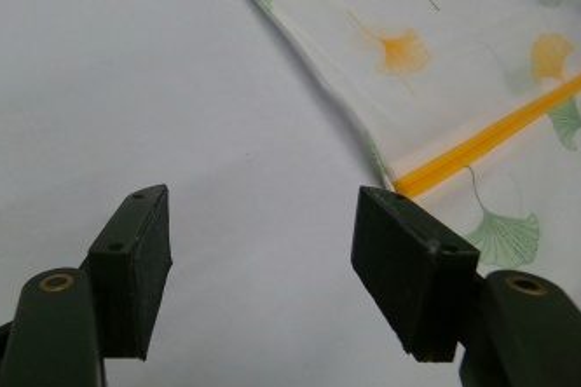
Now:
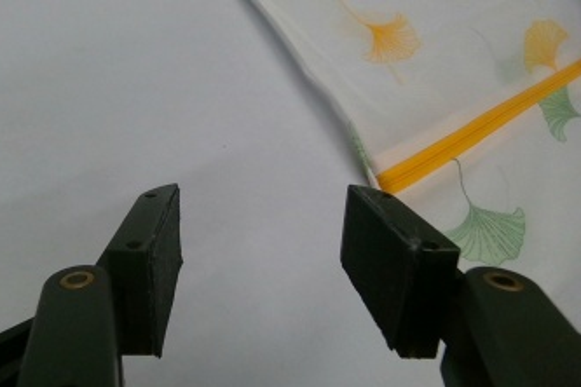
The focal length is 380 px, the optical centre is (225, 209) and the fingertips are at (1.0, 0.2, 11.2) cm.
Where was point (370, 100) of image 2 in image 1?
[385, 110]
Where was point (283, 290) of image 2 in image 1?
[294, 292]
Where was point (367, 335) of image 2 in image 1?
[379, 338]
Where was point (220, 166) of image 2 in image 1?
[234, 172]
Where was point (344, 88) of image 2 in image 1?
[359, 98]
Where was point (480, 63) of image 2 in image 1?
[489, 75]
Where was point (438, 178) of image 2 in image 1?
[452, 185]
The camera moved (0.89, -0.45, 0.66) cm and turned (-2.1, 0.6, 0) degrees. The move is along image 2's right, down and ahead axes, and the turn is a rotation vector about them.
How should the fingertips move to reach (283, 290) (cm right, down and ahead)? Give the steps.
Match in image 1: (294, 292)
Lens distortion: small
Corrected for the turn = (294, 292) rotated by (2.1, -0.6, 0) degrees = (289, 277)
Disparity in y = 277 − 290 = -13 px
Pixels from centre = 277 − 209 = 68 px
Depth = (focal length × move down − pixels from centre × move ahead) / disparity = (380 × (-0.45) − 68 × 0.66) / (-13) = (-171 − 44.88) / (-13) = -215.88 / (-13) = 16.6 cm
Right of the camera = (x − centre x) × depth / focal length = (283 − 225) × 16.6 / 380 = 2.5 cm
Down from the camera = (y − centre y) × depth / focal length = (290 − 209) × 16.6 / 380 = 3.5 cm
From the fingertips = (right, down, depth) − fingertips = (2.5, 3.5, 16.6) − (1.0, 0.2, 11.2) = (1.5, 3.3, 5.4) cm
Would closing now pinch that exact spot? no
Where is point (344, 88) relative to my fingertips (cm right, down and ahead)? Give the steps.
Match in image 1: (359, 98)
Lens distortion: small
Corrected for the turn = (359, 98) rotated by (2.1, -0.6, 0) degrees = (356, 83)
Disparity in x = 356 − 344 = 12 px
Pixels from centre = 356 − 225 = 131 px
Depth = (focal length × move right − pixels from centre × move ahead) / disparity = (380 × 0.89 − 131 × 0.66) / 12 = (338.2 − 86.46) / 12 = 251.74 / 12 = 21.0 cm
Right of the camera = (x − centre x) × depth / focal length = (344 − 225) × 21.0 / 380 = 6.6 cm
Down from the camera = (y − centre y) × depth / focal length = (88 − 209) × 21.0 / 380 = -6.7 cm
From the fingertips = (right, down, depth) − fingertips = (6.6, -6.7, 21.0) − (1.0, 0.2, 11.2) = (5.6, -6.9, 9.8) cm
Would closing now pinch that exact spot? no
